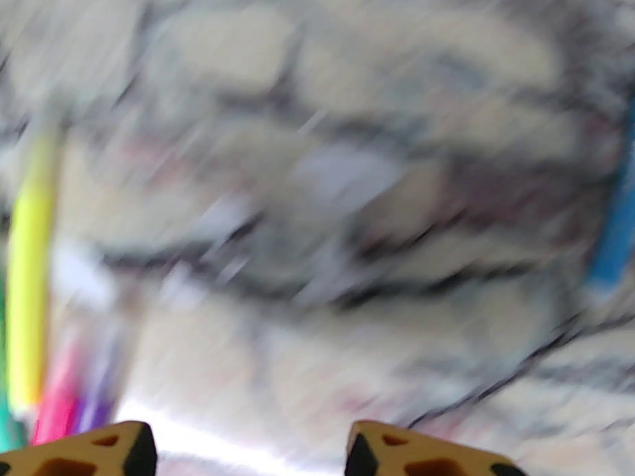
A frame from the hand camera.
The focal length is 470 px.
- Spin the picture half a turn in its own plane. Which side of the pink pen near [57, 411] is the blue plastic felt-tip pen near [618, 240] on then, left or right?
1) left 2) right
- 1) left
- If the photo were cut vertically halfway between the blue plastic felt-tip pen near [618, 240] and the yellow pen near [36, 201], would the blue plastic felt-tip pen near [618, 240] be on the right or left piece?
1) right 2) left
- 1) right
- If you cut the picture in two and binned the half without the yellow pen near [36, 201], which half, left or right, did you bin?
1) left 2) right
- 2) right
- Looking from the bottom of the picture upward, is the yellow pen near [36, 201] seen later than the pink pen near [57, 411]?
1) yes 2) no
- 1) yes
